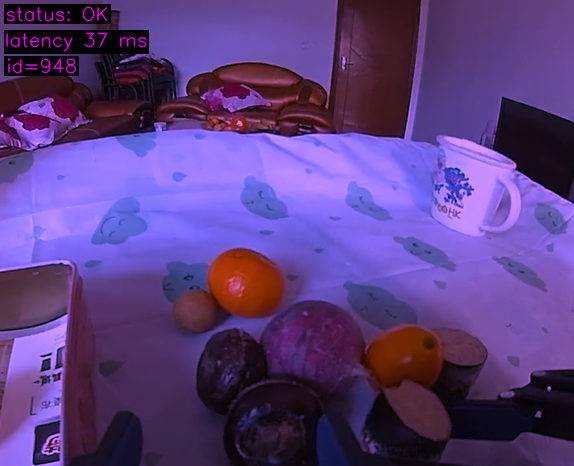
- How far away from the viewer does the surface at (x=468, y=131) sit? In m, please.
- Its depth is about 3.05 metres.
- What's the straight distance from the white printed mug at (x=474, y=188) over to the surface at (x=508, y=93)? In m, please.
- It comes to 2.61 metres.
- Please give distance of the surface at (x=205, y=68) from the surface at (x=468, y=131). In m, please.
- Roughly 2.70 metres.
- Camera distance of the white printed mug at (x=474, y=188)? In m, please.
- 0.41 metres from the camera.
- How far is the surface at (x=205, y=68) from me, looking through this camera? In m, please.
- About 4.04 metres from the camera.
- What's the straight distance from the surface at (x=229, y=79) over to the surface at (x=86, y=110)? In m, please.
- About 1.37 metres.
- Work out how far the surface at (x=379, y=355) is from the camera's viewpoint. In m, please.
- The surface at (x=379, y=355) sits about 0.17 metres away.
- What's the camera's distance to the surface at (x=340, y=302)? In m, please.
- It's about 0.27 metres away.
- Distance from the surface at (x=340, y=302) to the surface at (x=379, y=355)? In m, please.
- Approximately 0.10 metres.
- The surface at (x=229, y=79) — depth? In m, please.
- It's about 3.70 metres away.
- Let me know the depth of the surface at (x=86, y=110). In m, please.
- Estimated at 3.08 metres.
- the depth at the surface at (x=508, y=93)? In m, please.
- Looks like 2.39 metres.
